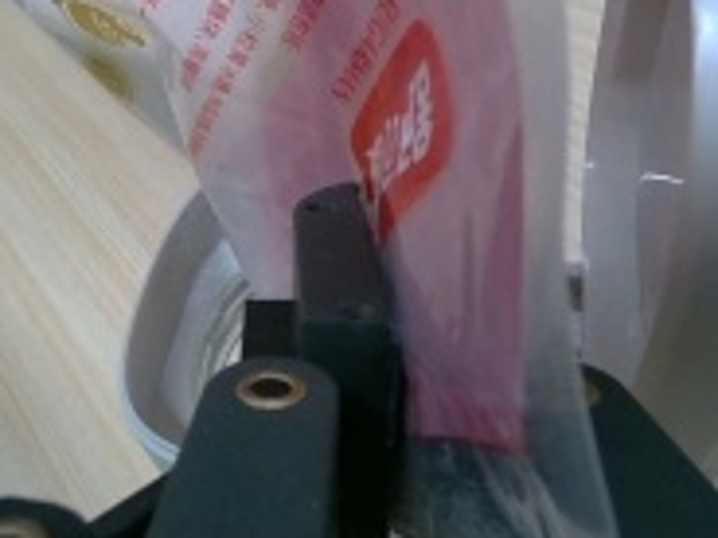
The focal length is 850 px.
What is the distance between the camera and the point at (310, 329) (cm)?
About 8.6 centimeters
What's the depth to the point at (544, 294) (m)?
About 0.067 meters
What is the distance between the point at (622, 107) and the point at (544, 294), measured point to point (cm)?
About 9.9 centimeters
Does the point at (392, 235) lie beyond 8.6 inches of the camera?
No
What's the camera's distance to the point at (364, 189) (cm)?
About 10.6 centimeters
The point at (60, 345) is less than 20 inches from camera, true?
Yes
